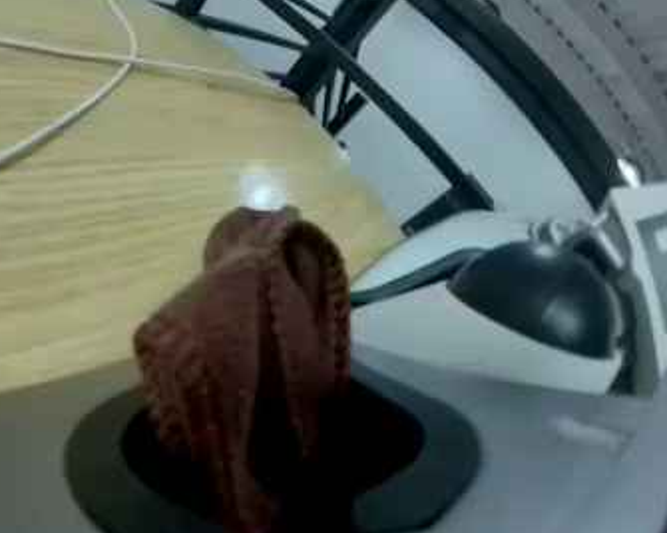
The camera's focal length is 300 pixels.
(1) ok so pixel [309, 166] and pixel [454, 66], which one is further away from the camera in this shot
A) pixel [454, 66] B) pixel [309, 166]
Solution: A
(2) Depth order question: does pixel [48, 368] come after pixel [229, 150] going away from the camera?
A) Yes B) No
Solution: B
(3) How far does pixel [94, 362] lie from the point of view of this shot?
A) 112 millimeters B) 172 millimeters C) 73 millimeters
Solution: C
